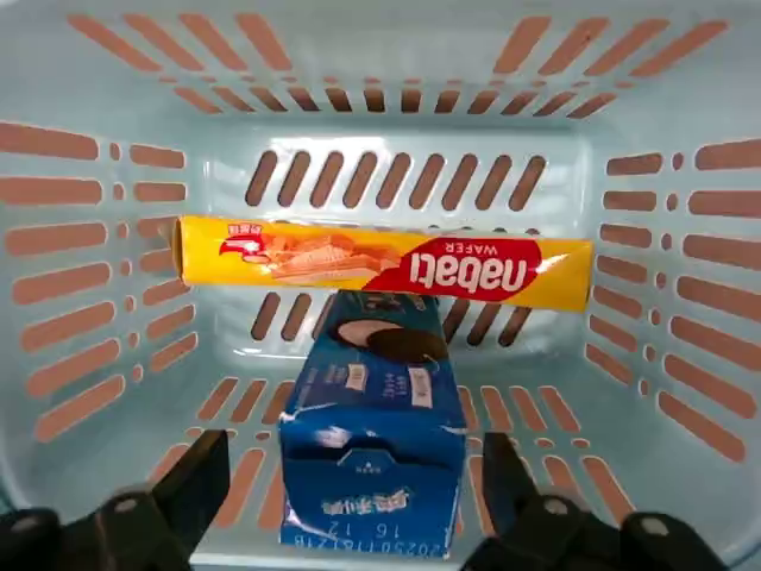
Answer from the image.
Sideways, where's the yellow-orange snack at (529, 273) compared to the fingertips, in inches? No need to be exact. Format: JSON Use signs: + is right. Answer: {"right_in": 3}
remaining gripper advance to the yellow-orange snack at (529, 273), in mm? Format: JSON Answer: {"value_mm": 67}
